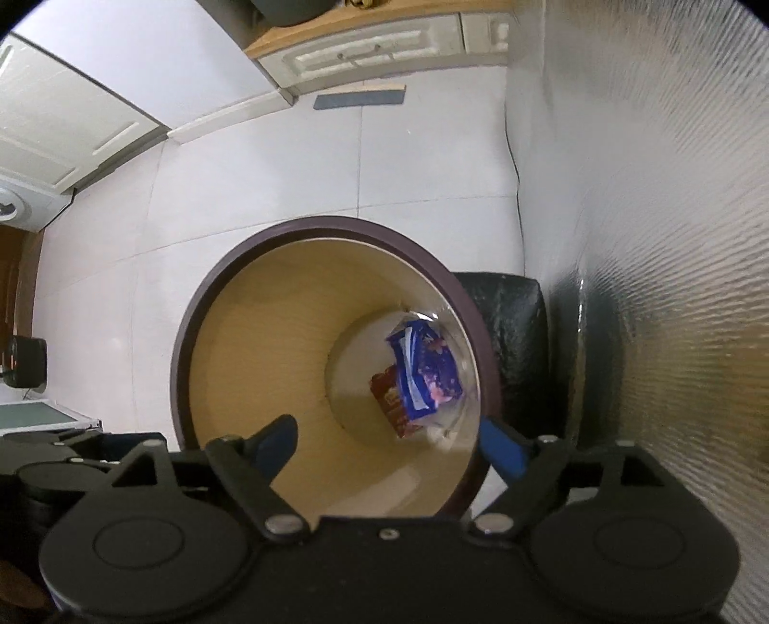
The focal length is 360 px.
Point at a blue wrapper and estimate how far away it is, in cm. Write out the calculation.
Location: (428, 380)
Opposite edges: (411, 320), (436, 411)
Size in pixels = √((436 - 411)² + (411 - 320)²) = 94 px
Real size ≈ 10.7 cm
Distance from the camera = focal length · real size / size in pixels = 360 · 10.7 / 94 = 41.0 cm
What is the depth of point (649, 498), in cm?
5.3
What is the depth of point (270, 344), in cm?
34.3
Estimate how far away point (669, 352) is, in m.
0.136
